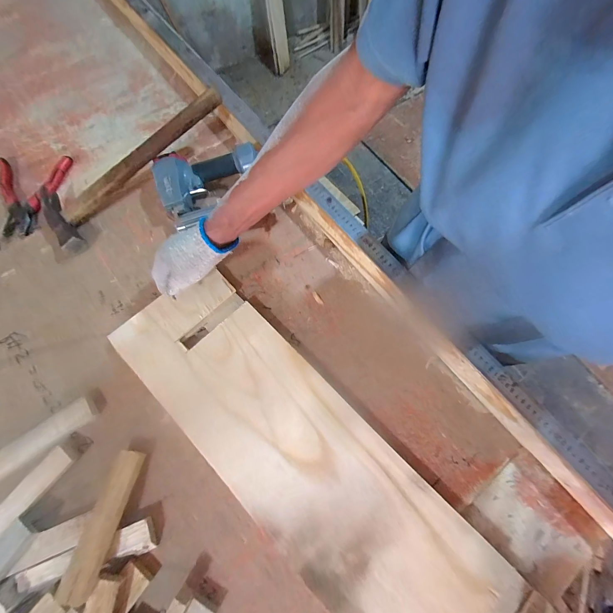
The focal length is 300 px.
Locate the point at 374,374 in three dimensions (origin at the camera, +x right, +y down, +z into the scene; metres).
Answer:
(0.115, 0.115, 0.500)

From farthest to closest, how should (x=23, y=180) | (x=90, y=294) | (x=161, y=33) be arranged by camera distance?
(x=161, y=33)
(x=23, y=180)
(x=90, y=294)

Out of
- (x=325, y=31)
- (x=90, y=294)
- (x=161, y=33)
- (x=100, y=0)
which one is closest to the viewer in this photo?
(x=90, y=294)

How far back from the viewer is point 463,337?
47.3 cm

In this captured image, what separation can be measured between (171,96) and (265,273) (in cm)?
51.1

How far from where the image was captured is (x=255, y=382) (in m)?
0.46

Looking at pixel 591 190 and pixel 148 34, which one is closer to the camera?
pixel 591 190

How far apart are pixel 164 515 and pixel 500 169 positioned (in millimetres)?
547

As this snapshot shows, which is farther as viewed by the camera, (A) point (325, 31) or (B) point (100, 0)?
(A) point (325, 31)

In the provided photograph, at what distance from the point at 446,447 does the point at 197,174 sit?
62.6cm

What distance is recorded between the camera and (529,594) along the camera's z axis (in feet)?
1.26

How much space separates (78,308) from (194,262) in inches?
10.70

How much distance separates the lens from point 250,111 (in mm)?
612

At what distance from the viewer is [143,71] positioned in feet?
2.30

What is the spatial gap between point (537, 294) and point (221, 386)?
0.41 meters

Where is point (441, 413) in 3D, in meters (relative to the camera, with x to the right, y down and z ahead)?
(0.213, 0.169, 0.469)

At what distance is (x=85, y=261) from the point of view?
53.3 cm

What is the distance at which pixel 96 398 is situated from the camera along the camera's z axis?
0.45 meters

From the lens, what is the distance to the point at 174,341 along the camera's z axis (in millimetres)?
469

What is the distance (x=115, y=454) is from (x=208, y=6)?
2.00 metres

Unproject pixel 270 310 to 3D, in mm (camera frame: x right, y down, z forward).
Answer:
(-60, 6, 498)

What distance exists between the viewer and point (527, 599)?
383 millimetres

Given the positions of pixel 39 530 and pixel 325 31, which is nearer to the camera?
pixel 39 530
